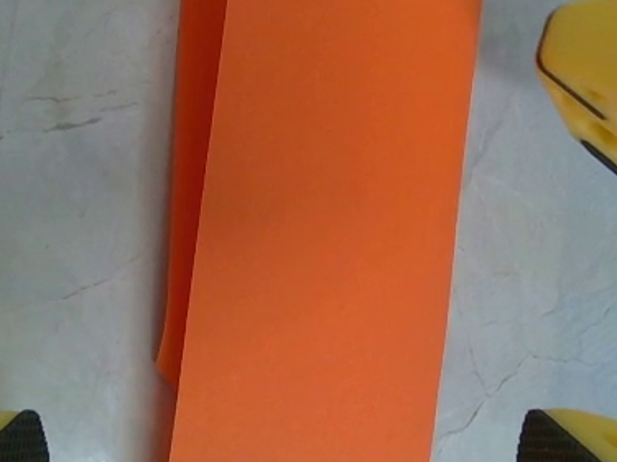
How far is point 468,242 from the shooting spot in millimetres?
209

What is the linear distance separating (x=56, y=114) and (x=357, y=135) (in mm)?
71

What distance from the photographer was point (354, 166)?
0.148 metres

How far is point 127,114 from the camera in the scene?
0.357 ft

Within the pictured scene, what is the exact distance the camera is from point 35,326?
0.101 m

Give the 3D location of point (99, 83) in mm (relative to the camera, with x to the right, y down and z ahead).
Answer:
(-35, -25, 104)

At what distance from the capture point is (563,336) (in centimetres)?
28.5

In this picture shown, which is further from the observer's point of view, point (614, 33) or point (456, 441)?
point (456, 441)

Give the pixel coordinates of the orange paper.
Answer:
[320, 231]

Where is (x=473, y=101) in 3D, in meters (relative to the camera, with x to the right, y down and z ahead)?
(0.051, -0.041, 0.202)

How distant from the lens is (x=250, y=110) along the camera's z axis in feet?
0.411

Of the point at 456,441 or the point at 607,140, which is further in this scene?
the point at 456,441

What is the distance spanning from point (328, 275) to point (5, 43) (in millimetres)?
83

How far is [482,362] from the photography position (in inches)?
8.93

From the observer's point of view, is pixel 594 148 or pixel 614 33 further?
pixel 594 148

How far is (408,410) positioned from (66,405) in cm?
10.1

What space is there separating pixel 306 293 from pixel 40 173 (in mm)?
65

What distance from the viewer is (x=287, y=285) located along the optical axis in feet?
0.453
